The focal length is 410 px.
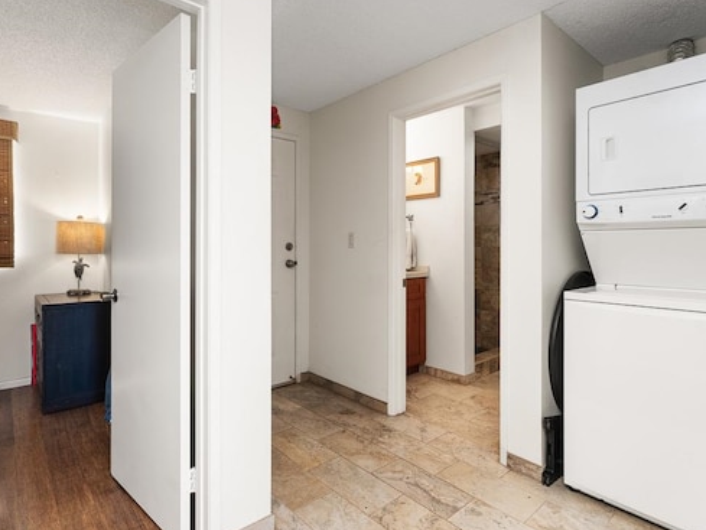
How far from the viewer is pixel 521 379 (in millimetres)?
2199

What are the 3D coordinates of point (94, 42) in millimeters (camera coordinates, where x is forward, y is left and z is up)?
(2192, 1453, 1248)

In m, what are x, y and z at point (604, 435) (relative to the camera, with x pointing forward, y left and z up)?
(1.93, -1.09, -0.75)

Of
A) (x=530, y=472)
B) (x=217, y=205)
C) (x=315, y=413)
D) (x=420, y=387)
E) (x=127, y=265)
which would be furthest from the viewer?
(x=420, y=387)

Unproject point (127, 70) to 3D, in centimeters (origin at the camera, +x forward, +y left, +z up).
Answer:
(178, 102, 88)

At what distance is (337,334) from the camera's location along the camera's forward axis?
3270 millimetres

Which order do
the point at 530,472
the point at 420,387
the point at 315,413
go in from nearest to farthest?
the point at 530,472 < the point at 315,413 < the point at 420,387

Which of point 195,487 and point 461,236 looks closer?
point 195,487

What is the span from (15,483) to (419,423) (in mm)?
2237

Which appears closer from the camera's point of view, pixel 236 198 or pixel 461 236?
pixel 236 198

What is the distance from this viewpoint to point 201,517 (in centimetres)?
146

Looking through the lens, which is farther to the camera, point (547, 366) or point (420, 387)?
point (420, 387)

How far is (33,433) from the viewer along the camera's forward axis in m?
2.35

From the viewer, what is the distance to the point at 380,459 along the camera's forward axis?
2.26m

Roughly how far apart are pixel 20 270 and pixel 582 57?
420 centimetres

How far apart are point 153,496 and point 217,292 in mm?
926

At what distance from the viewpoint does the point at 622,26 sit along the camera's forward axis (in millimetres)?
2217

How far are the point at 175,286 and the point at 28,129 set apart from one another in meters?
2.86

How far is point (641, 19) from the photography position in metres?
2.15

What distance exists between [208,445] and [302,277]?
83.7 inches

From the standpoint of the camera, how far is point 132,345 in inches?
69.4

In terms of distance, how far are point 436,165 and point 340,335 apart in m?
1.73

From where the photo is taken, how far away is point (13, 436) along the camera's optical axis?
7.56ft
